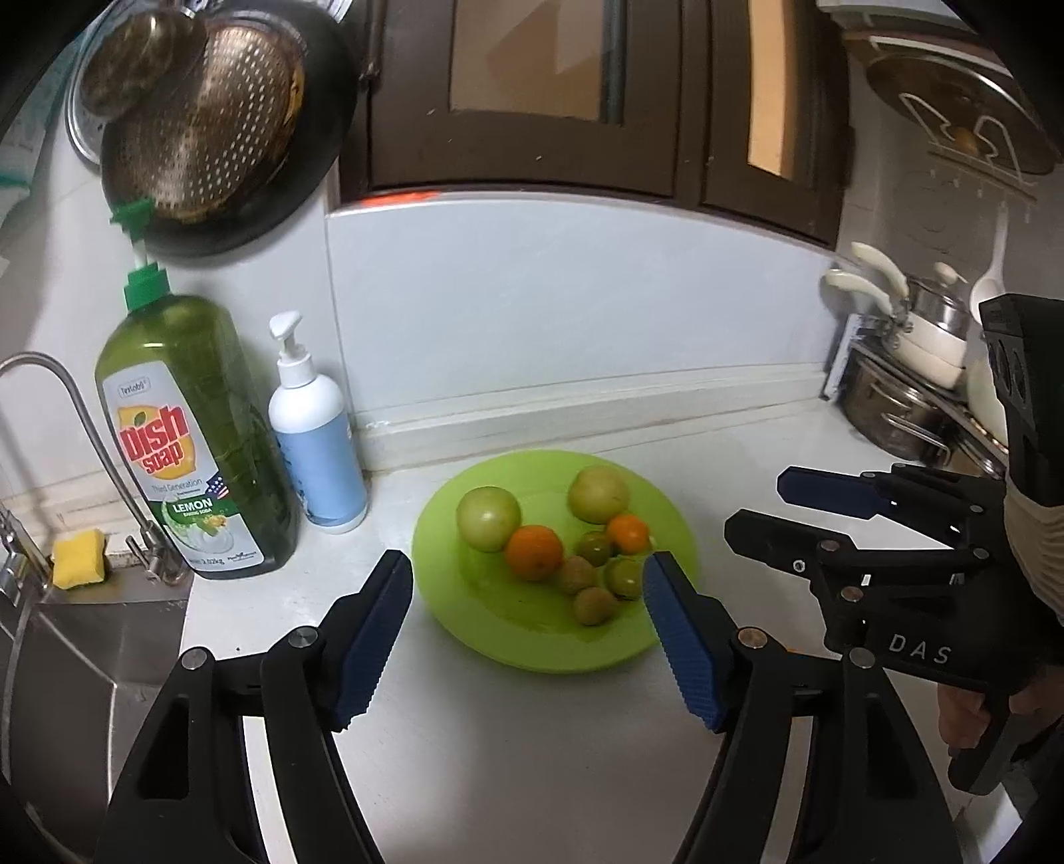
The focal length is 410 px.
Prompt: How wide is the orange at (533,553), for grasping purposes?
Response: 4.0 centimeters.

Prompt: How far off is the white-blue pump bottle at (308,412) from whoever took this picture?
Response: 25.6 centimeters.

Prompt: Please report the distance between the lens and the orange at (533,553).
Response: 27.7 centimeters.

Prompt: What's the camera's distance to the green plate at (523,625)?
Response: 25.8 centimeters.

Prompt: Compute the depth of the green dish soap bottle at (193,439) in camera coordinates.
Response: 19.6 centimeters.

